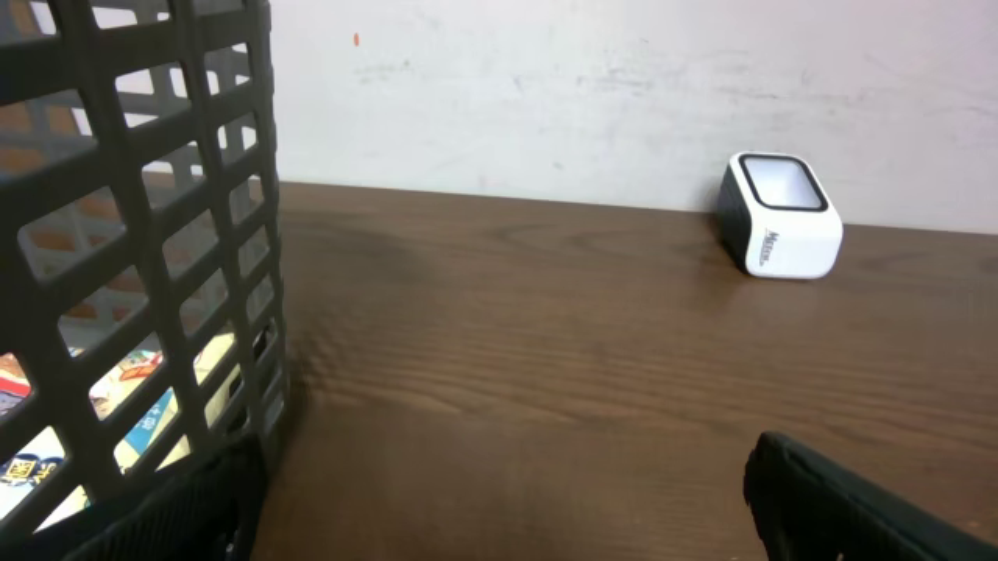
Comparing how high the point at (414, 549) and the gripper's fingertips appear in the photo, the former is lower.
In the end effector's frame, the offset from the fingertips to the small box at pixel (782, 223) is 250 mm right, 80 mm down and 357 mm forward.
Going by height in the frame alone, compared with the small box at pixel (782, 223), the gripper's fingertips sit lower.
